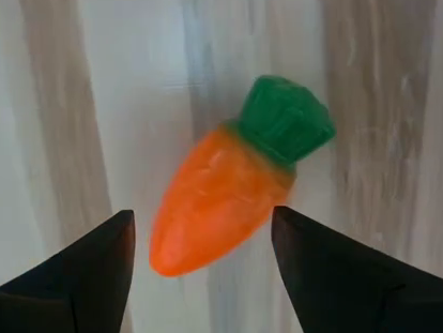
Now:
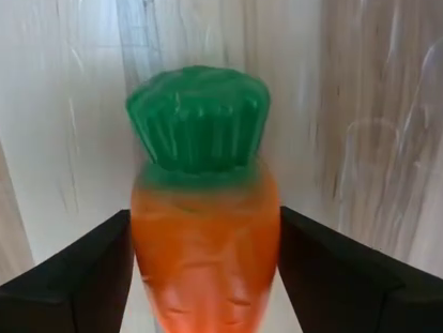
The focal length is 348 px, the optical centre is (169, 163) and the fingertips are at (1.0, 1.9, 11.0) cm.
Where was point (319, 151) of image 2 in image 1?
[331, 153]
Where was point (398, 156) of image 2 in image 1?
[392, 155]
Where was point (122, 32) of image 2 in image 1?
[189, 74]
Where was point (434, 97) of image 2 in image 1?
[413, 112]
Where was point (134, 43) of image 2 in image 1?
[197, 81]
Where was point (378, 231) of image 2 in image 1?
[383, 217]
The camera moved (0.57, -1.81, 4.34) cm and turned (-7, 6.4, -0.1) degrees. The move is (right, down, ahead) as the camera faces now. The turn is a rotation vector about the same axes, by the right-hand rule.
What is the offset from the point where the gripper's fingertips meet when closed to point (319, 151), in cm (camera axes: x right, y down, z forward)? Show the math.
In image 1: (331, 153)
Lens distortion: small
Corrected for the turn = (331, 153) rotated by (7, -6.4, 0.1) degrees = (287, 112)
Disparity in y = 112 - 151 = -39 px
Pixels from centre = 112 - 163 = -51 px
Depth = (focal length * move down - pixels from centre * move ahead) / disparity = (348 * (-1.81) - (-51) * 4.34) / (-39) = (-629.88 - (-221.34)) / (-39) = -408.54 / (-39) = 10.5 cm
Right of the camera = (x - centre x) * depth / focal length = (319 - 169) * 10.5 / 348 = 4.5 cm
Down from the camera = (y - centre y) * depth / focal length = (151 - 163) * 10.5 / 348 = -0.4 cm
Offset = (right, down, depth) - fingertips = (4.5, -0.4, 10.5) - (1.0, 1.9, 11.0) = (3.5, -2.3, -0.5) cm
Between the fingers? no
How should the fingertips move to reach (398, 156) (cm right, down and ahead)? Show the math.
In image 1: (392, 155)
Lens distortion: small
Corrected for the turn = (392, 155) rotated by (7, -6.4, 0.1) degrees = (343, 114)
Disparity in x = 343 - 398 = -55 px
Pixels from centre = 343 - 169 = 174 px
Depth = (focal length * move right - pixels from centre * move ahead) / disparity = (348 * 0.57 - 174 * 4.34) / (-55) = (198.36 - 755.16) / (-55) = -556.8 / (-55) = 10.1 cm
Right of the camera = (x - centre x) * depth / focal length = (398 - 169) * 10.1 / 348 = 6.6 cm
Down from the camera = (y - centre y) * depth / focal length = (156 - 163) * 10.1 / 348 = -0.2 cm
Offset = (right, down, depth) - fingertips = (6.6, -0.2, 10.1) - (1.0, 1.9, 11.0) = (5.6, -2.1, -0.9) cm
Between the fingers? no
